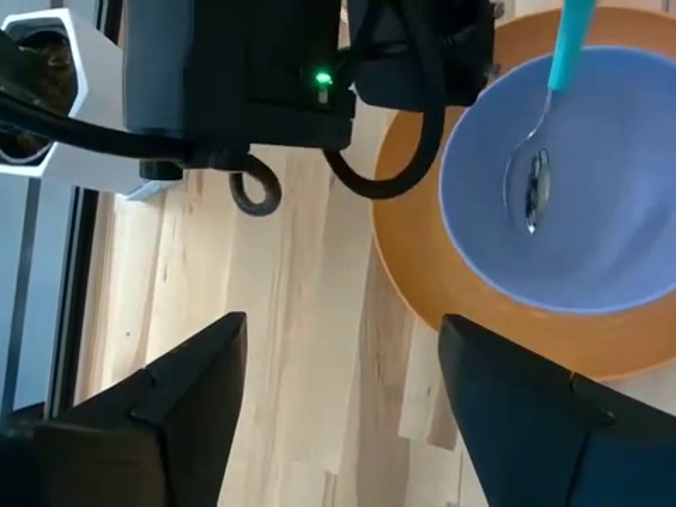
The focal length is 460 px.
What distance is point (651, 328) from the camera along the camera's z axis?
306 mm

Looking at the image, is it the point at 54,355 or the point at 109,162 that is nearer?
the point at 109,162

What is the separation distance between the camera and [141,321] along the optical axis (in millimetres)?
464

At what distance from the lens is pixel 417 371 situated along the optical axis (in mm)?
367

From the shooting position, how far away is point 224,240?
0.433 meters

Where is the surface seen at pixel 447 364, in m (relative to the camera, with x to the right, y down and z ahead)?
(0.024, 0.025, 0.103)

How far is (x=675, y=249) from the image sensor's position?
0.933ft

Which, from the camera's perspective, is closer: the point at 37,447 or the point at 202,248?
the point at 37,447

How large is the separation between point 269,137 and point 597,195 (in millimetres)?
269

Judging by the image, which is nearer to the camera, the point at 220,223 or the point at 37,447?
the point at 37,447

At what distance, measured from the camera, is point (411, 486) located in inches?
14.37

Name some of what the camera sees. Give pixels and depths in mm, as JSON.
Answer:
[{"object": "small lilac bowl", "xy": [617, 183], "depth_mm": 314}]

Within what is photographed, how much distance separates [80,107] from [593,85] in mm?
340

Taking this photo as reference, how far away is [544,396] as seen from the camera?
70mm

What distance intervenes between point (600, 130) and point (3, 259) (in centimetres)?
226.9

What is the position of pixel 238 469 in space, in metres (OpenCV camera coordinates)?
(-0.094, 0.203, 0.419)

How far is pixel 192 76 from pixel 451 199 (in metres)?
0.225

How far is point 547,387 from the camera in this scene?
0.072m
